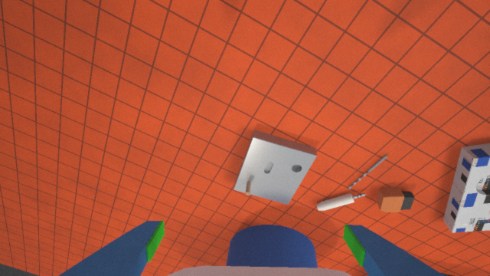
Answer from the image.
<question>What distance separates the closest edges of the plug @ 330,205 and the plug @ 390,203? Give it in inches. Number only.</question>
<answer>0.6</answer>
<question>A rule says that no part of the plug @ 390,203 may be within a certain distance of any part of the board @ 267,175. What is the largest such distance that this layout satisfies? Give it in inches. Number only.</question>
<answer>3.5</answer>
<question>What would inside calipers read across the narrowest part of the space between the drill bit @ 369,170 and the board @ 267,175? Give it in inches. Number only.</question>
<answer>2.2</answer>
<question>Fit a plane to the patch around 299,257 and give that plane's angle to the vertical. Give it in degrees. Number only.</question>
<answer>0</answer>
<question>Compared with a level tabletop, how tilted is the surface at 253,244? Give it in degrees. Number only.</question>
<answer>90</answer>
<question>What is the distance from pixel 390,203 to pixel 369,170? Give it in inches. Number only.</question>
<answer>1.8</answer>
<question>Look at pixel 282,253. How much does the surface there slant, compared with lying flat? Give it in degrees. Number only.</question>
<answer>90</answer>
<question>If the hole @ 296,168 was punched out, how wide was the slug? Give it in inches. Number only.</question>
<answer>0.4</answer>
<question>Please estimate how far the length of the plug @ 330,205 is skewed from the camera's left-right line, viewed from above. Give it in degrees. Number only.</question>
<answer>31</answer>
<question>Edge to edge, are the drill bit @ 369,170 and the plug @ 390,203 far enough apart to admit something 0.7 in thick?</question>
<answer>Yes.</answer>
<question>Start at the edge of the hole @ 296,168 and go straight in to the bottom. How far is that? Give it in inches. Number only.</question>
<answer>0.2</answer>
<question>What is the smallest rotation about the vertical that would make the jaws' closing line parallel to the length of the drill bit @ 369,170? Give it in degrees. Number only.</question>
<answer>64</answer>
